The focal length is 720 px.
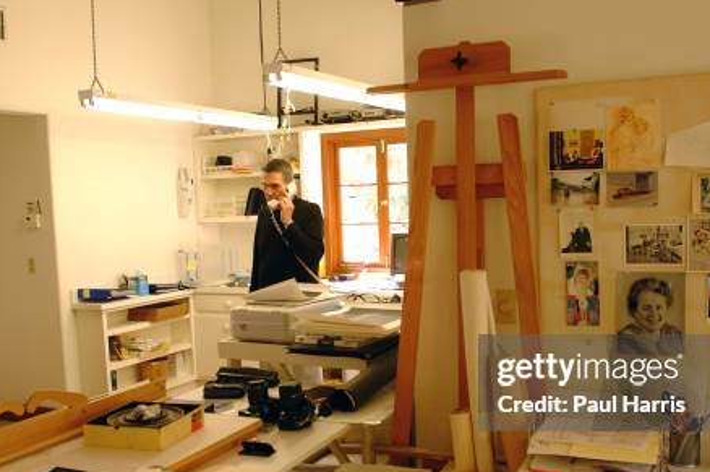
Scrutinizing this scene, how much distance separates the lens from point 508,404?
2185 mm

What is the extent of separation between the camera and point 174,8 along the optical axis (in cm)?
609

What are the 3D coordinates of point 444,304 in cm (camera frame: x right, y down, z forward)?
(31, 24, 248)

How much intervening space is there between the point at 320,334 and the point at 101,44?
3.60 meters

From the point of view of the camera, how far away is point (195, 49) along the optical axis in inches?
248

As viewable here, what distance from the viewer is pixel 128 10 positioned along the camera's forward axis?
18.5ft

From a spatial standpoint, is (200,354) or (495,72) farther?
(200,354)

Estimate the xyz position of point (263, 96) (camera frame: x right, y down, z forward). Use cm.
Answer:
(-77, -118, 622)

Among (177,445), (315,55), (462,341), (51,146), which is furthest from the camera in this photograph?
(315,55)

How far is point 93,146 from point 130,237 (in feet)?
2.40

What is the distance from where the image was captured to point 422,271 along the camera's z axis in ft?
7.78

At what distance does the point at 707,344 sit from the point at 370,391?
1183mm

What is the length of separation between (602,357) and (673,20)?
104 centimetres

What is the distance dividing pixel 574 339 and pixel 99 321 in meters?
3.67

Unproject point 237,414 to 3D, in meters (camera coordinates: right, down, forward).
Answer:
(-0.38, 0.58, 2.33)

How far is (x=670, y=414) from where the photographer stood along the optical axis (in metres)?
1.96

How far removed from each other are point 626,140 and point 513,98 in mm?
390

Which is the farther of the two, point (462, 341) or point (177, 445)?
point (462, 341)

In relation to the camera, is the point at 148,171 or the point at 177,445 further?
the point at 148,171

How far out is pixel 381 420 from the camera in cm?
238

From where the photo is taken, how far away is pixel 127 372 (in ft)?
17.2

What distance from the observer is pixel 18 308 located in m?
5.18

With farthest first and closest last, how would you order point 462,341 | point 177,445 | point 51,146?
point 51,146 > point 462,341 > point 177,445
